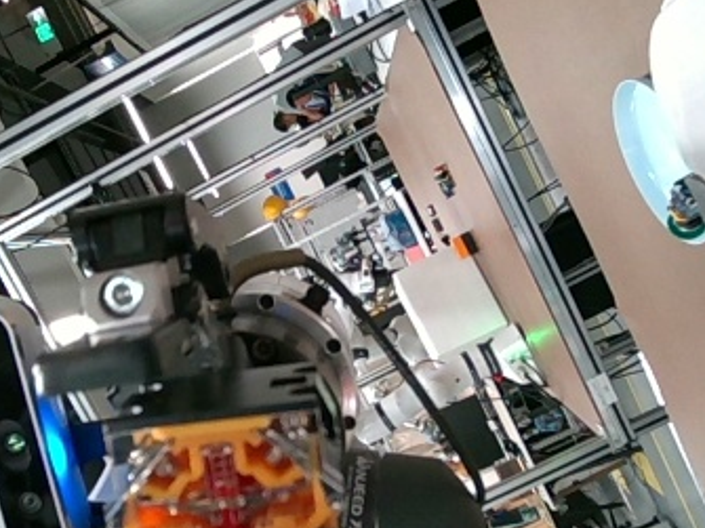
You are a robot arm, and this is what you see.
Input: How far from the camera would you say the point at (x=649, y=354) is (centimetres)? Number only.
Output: 132.5
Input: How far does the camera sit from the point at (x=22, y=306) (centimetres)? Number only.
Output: 27.0
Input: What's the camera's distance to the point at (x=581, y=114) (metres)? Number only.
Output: 1.107
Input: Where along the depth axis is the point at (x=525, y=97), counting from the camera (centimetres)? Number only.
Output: 134.9
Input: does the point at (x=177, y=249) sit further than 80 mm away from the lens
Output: Yes
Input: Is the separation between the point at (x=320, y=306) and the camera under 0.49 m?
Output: Yes
